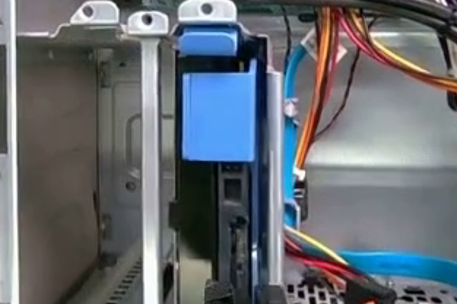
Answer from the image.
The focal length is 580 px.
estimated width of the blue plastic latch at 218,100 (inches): 0.9
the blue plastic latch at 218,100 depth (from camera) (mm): 174
